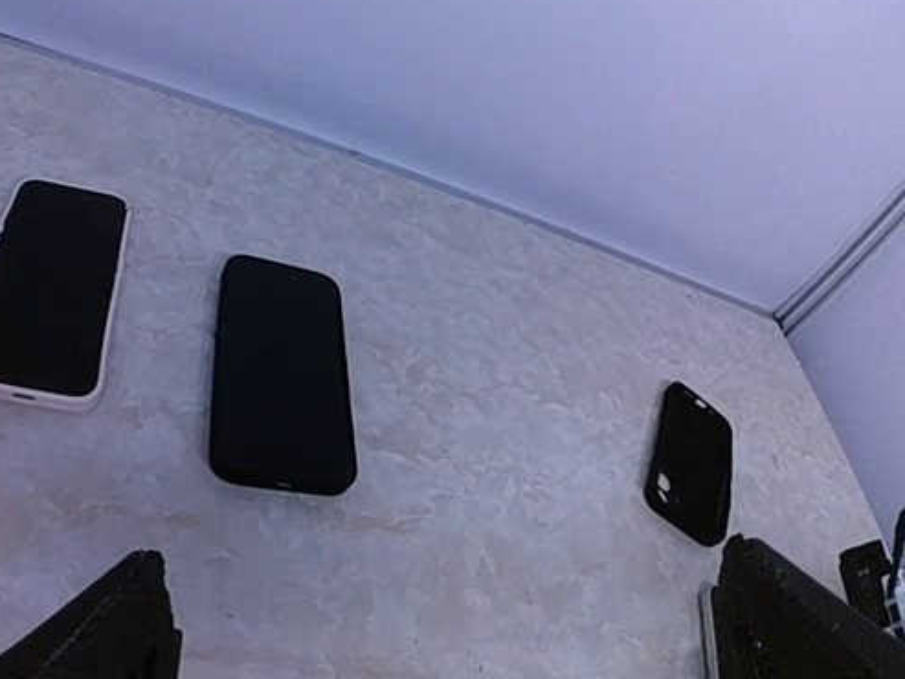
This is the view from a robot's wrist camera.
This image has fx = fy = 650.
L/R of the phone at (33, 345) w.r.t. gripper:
Left.
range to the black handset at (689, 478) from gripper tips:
42.7 cm.
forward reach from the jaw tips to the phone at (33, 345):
16.6 cm.
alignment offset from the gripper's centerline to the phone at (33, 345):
19.6 cm to the left, 6.6 cm down.
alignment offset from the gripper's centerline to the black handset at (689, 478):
19.5 cm to the right, 26.0 cm down.
